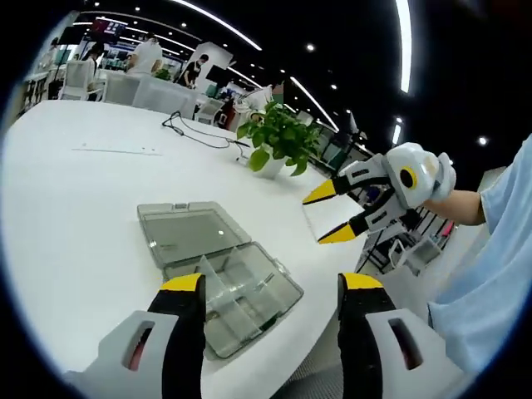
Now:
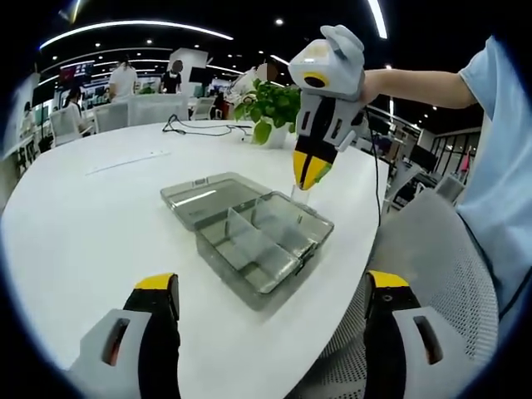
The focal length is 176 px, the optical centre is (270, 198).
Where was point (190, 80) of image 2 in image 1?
[207, 77]
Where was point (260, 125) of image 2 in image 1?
[259, 151]
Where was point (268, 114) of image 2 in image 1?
[271, 143]
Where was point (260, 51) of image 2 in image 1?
[282, 70]
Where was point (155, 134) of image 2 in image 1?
[154, 125]
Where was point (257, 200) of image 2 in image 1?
[233, 249]
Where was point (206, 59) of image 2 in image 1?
[229, 61]
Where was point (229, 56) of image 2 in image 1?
[252, 65]
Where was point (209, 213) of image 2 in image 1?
[182, 251]
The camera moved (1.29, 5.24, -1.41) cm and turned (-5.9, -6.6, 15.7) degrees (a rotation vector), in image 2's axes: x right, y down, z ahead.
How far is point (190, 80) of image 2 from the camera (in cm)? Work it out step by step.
Same point in image 1: (207, 77)
Lens distortion: too large to triangulate
Depth ≈ 282.2 cm
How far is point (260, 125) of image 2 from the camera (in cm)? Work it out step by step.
Same point in image 1: (259, 151)
Lens distortion: too large to triangulate
Depth ≈ 63.6 cm
